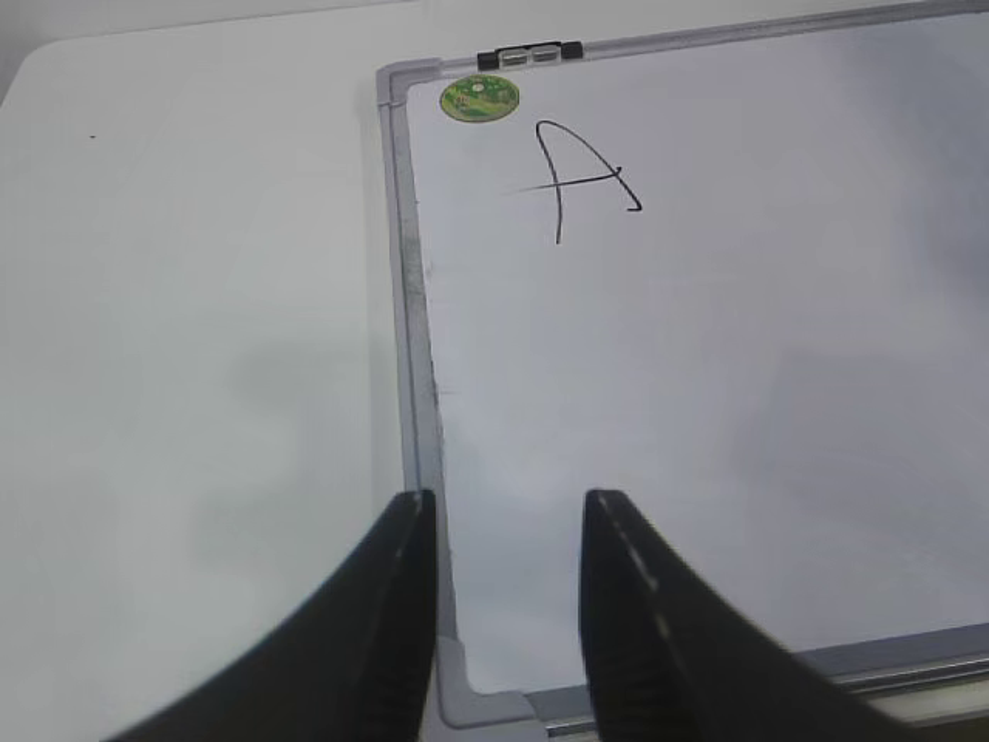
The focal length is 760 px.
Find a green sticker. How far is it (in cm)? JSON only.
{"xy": [479, 99], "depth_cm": 54.3}
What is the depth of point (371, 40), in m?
0.599
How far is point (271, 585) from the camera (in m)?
0.329
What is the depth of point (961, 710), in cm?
28.8
